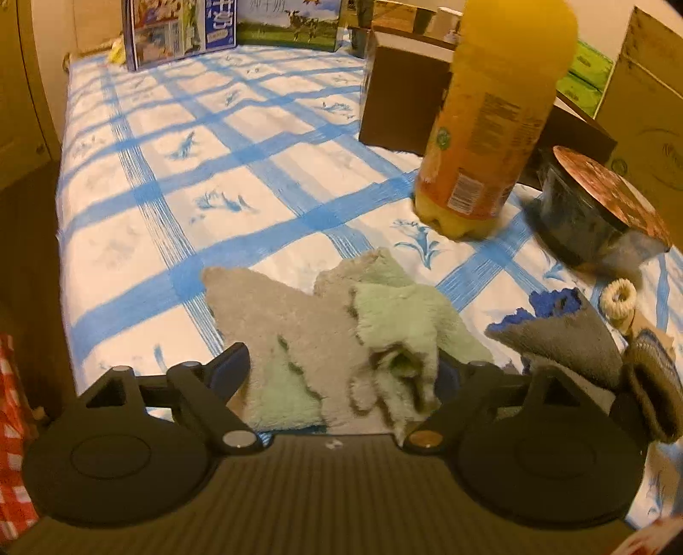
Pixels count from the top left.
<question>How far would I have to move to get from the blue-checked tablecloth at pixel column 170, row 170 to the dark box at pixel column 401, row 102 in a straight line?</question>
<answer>They're about 244mm apart.</answer>
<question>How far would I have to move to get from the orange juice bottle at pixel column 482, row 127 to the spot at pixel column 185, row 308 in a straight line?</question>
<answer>They're about 233mm apart.</answer>
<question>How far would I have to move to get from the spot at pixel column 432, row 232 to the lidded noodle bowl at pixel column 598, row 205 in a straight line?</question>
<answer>They're about 156mm apart.</answer>
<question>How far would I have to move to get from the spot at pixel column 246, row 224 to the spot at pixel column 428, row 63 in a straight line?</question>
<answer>They're about 234mm apart.</answer>
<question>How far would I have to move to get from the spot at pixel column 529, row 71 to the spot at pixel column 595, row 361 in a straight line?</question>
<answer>They're about 206mm apart.</answer>
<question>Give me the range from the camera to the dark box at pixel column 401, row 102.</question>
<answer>296mm, roughly.</answer>
